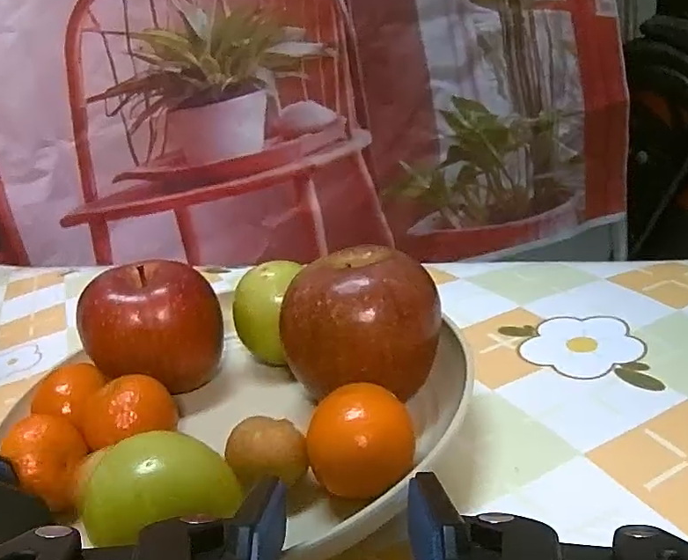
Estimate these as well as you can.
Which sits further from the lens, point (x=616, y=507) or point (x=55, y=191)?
point (x=55, y=191)
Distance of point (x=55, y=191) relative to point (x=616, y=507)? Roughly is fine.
83 cm
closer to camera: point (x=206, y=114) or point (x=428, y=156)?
point (x=206, y=114)
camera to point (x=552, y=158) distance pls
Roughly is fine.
109 cm
